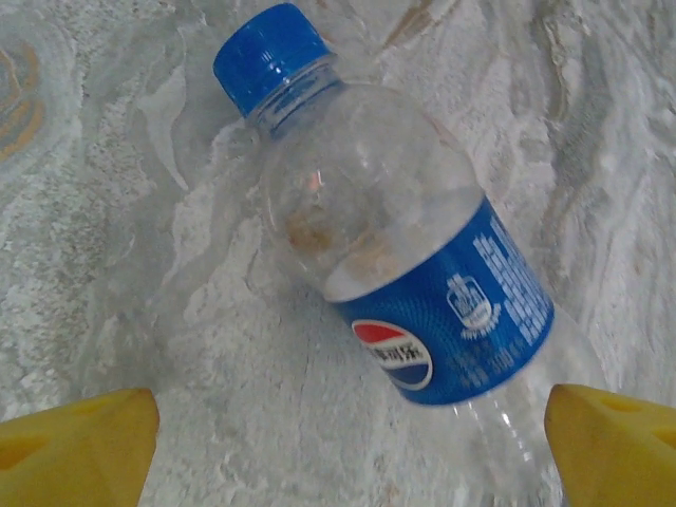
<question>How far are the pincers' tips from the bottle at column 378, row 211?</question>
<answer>~4.8 cm</answer>
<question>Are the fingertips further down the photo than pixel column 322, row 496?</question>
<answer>no</answer>
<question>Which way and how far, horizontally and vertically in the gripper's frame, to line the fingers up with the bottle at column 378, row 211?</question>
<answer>right: 0.7 cm / up: 3.6 cm</answer>
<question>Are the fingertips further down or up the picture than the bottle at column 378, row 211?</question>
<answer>down</answer>
